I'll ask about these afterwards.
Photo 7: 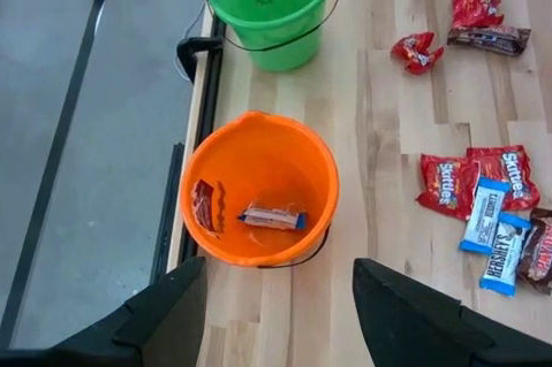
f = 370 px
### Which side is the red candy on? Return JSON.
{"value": "right"}

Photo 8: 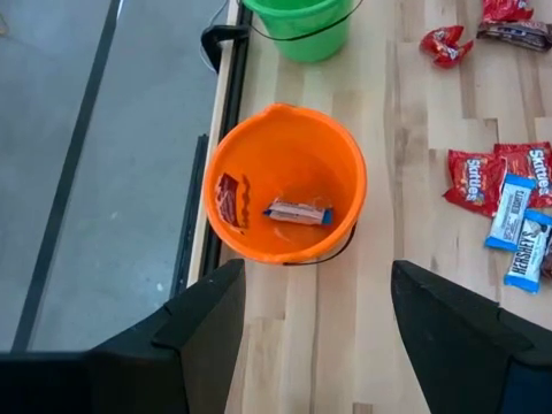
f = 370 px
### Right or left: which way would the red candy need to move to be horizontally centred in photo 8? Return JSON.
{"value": "left"}

